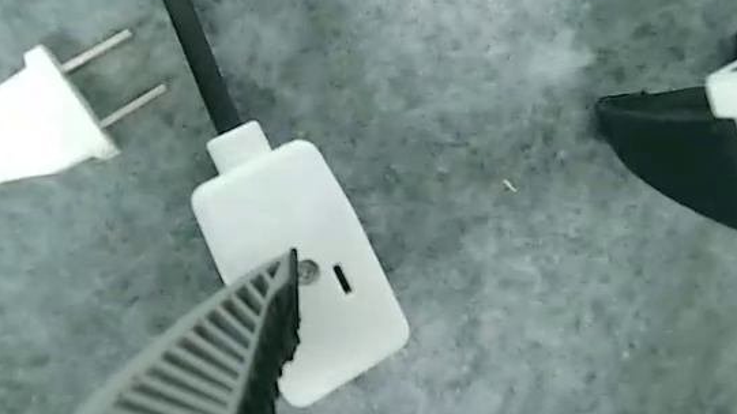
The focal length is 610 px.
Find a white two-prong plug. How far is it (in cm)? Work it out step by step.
Position in the image: (33, 127)
Edges: (21, 71), (55, 172)
Size in pixels = sqrt((55 - 21)^2 + (172 - 71)^2) = 107 px
True size: about 2.1 cm
Depth = focal length * true size / size in pixels = 610 * 2.1 / 107 = 12.0 cm
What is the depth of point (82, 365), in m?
0.13
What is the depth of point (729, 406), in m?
0.18
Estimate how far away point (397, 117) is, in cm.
15.1
